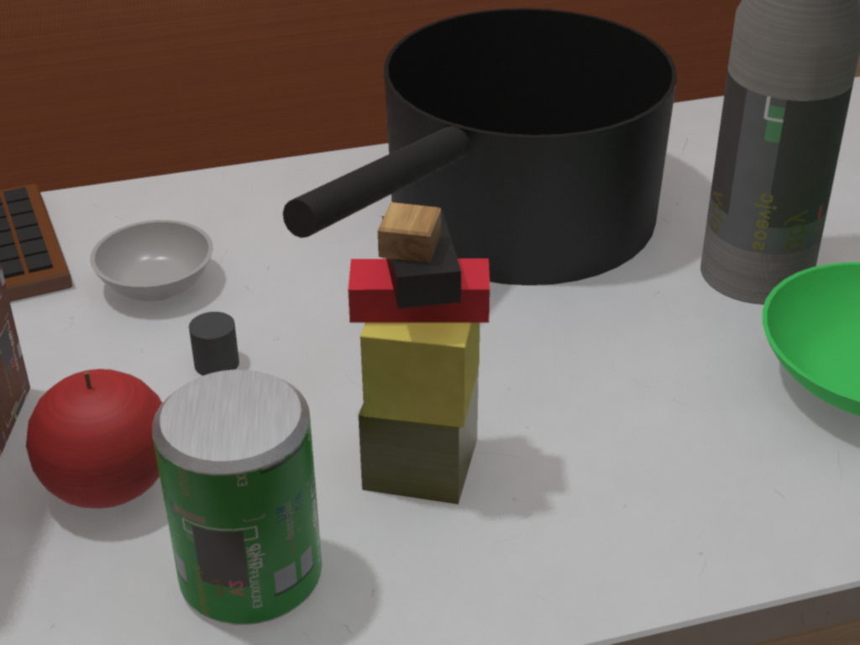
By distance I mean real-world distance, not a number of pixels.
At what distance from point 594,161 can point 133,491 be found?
35.5cm

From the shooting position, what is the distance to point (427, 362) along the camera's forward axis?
2.201 ft

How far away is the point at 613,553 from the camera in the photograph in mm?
695

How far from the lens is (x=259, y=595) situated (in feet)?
2.11

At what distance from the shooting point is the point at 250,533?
2.022 feet

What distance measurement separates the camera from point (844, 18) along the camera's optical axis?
0.76 metres

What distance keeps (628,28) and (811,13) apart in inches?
8.31

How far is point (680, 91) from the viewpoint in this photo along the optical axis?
1346mm

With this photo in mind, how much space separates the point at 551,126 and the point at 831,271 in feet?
0.91

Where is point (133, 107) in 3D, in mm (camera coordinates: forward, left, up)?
(1194, 268, 195)

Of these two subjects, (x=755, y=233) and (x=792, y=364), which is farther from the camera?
(x=755, y=233)

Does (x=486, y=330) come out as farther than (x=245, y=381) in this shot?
Yes

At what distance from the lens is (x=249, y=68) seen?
120.2 cm

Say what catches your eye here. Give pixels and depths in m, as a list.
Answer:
- can (239,495): 0.601 m
- cube (419,370): 0.675 m

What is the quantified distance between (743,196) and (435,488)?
11.15 inches

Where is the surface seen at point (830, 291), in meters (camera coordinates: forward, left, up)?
(0.845, -0.257, 0.020)

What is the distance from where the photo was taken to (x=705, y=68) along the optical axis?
1.34m

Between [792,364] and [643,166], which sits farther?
[643,166]
